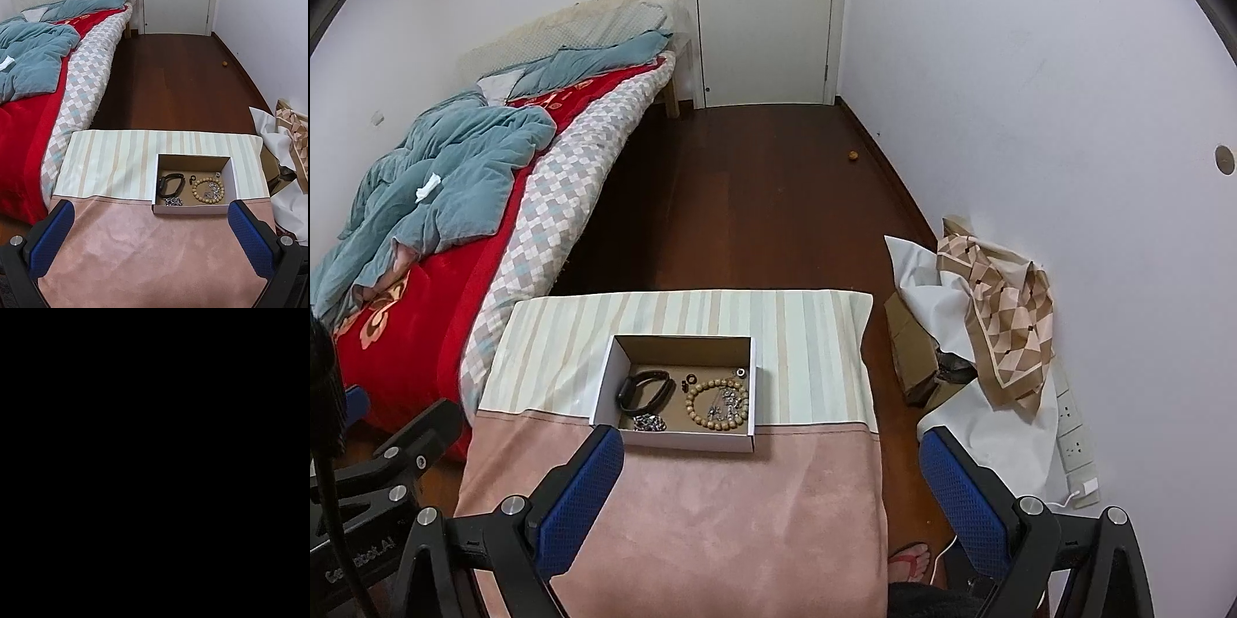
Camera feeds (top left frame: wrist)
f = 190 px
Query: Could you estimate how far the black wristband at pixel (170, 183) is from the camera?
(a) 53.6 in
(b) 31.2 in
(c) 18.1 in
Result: c
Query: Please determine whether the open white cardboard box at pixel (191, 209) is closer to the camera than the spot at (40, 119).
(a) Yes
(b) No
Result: a
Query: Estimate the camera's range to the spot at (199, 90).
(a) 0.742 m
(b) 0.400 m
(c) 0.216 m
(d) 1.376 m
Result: d
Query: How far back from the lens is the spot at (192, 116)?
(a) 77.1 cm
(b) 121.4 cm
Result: b
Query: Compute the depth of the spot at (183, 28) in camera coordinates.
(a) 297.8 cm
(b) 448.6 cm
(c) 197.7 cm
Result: c
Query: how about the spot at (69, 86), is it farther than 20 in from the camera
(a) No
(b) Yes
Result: b
